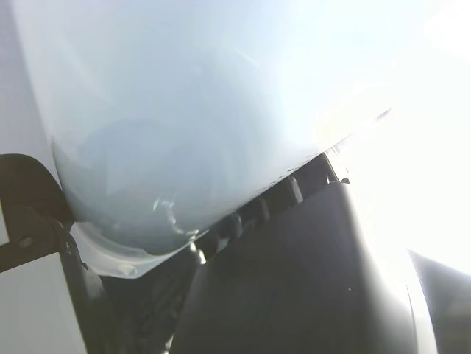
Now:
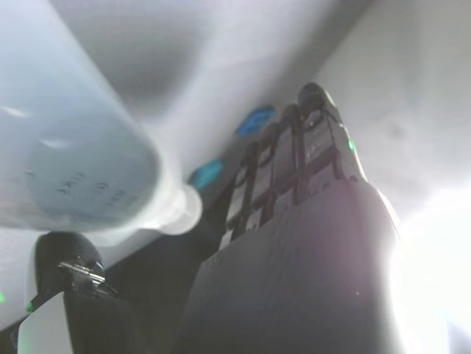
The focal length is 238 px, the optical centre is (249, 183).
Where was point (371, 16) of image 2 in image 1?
out of view
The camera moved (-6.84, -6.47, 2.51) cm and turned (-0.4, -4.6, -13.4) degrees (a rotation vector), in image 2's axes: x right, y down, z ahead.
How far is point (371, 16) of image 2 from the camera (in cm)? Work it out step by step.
Match in image 1: out of view, so can't triangulate
Depth by eye ≈ 24.2 cm
